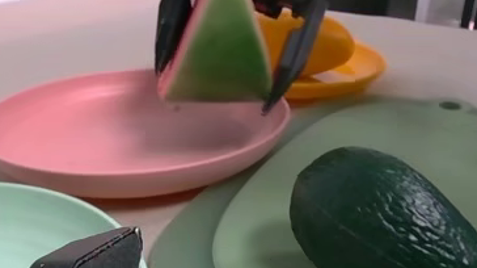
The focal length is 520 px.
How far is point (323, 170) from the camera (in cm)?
20.2
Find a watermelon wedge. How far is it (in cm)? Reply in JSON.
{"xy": [220, 65], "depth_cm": 29.1}
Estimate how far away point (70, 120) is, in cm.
35.9
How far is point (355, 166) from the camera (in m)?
0.196
